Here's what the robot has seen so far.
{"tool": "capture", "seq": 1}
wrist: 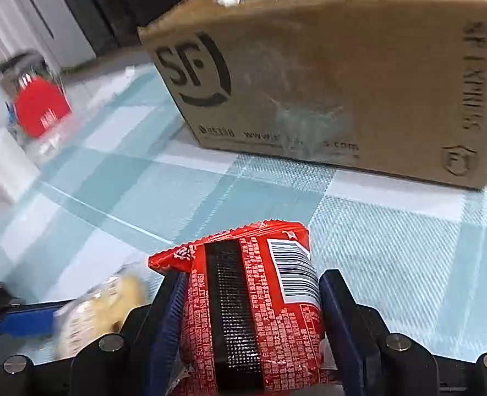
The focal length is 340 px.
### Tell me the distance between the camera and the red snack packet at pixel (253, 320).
Approx. 0.084 m.

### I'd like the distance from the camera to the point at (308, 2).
Approx. 0.120 m.

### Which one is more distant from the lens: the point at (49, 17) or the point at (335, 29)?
The point at (49, 17).

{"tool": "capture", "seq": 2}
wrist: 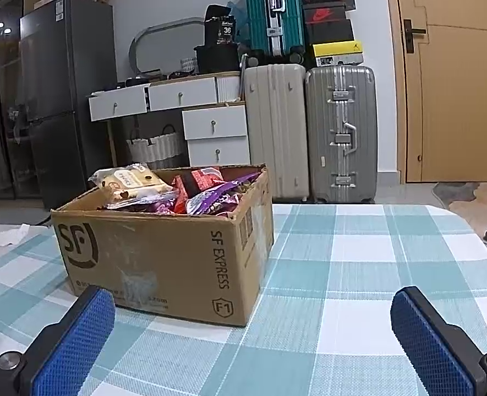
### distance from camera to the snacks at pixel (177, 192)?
Approx. 0.323 m.

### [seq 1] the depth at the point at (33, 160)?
Approx. 0.655 m.

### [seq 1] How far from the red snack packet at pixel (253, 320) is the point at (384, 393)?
Approx. 0.039 m.

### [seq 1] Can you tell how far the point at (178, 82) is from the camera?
Approx. 0.208 m.

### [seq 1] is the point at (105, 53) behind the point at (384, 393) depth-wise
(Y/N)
Y.

